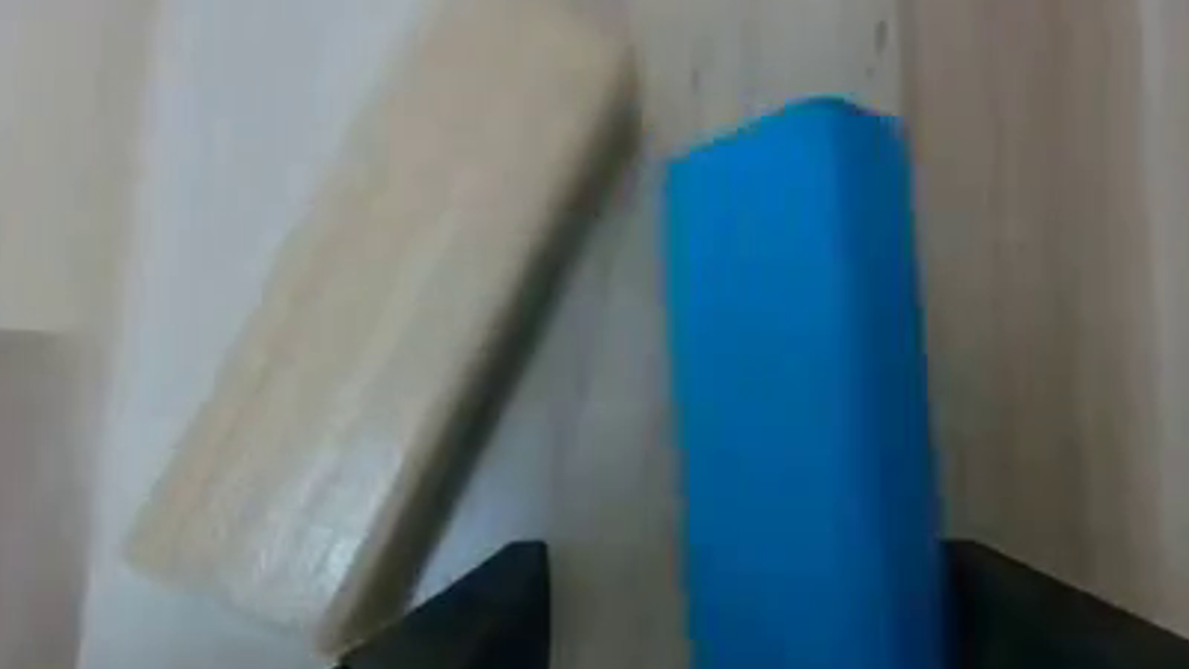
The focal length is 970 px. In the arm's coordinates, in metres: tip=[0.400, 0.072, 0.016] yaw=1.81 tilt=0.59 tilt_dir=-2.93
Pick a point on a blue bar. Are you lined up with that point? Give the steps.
Blue bar: at (801, 486)
Going straight down, the gripper lands at: (740, 589)
Gap right in the picture ≈ 0.004 m
Gap up in the picture ≈ 0.009 m
Picture right, in the arm's axes = (cos(yaw), sin(yaw)) = (cos(1.81), sin(1.81)) = (-0.237, 0.972)
Picture up, in the arm's axes = (-sin(yaw), cos(yaw)) = (-0.972, -0.237)
Move = gap right · picture right + gap up · picture up = 0.004 · (-0.237, 0.972) + 0.009 · (-0.972, -0.237) = (-0.010, 0.002) m
Goal = tip + move = (0.400, 0.072) + (-0.010, 0.002) = (0.390, 0.074) m
Distance to move = √((-0.010)² + 0.002²) = 0.010 m
Lined up (within 0.02 m)? 0.010 < 0.02, so yes
